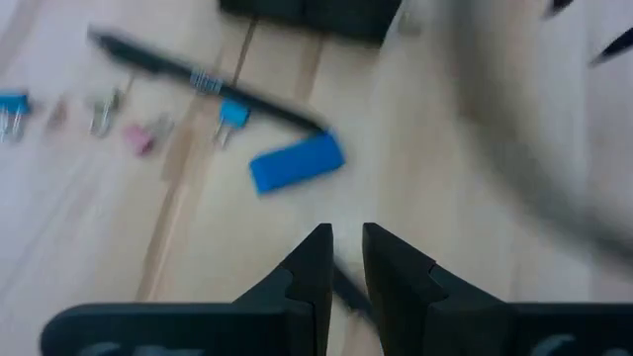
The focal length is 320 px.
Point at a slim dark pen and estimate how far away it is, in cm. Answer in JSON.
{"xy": [139, 57], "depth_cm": 17.7}
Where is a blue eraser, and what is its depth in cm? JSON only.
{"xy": [282, 167], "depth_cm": 17.1}
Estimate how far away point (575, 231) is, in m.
0.191
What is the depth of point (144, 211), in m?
0.163
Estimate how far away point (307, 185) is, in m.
0.177
